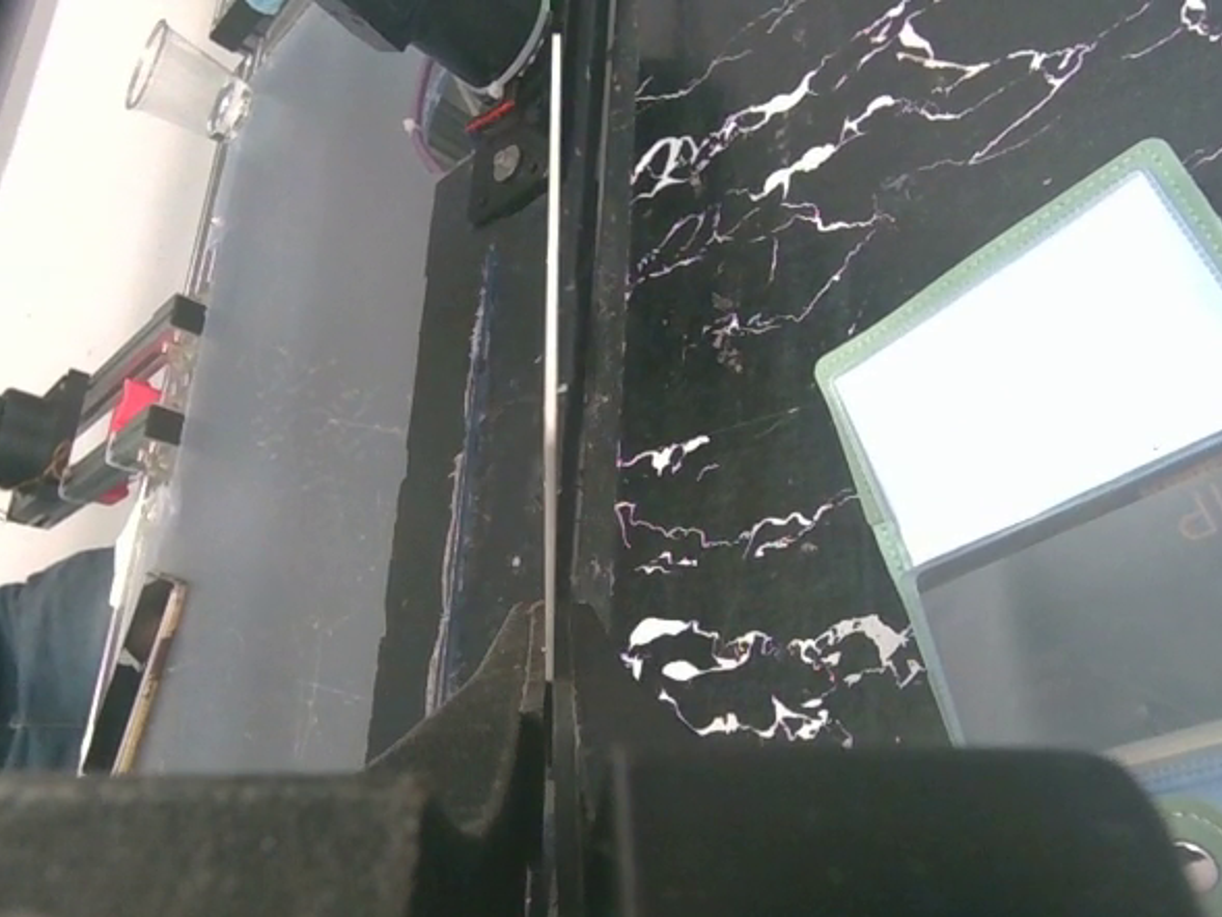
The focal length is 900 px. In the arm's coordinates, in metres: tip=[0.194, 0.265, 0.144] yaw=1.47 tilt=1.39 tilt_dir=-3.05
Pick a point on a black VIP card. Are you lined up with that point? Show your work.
Black VIP card: pixel (1189, 602)
Where the gripper would land if lowered vertically: (917, 727)
Offset right in the picture ≈ 0.069 m
Offset up in the picture ≈ 0.014 m
Picture right, in the arm's axes = (cos(yaw), sin(yaw)) = (cos(1.47), sin(1.47)) = (0.101, 0.995)
Picture up, in the arm's axes = (-sin(yaw), cos(yaw)) = (-0.995, 0.101)
Move = offset right · picture right + offset up · picture up = 0.069 · (0.101, 0.995) + 0.014 · (-0.995, 0.101) = (-0.007, 0.070) m
New position = tip + move = (0.194, 0.265) + (-0.007, 0.070) = (0.187, 0.335) m
Distance to move = √((-0.007)² + 0.070²) = 0.070 m
Lined up (within 0.02 m)? 0.070 ≥ 0.02, so no
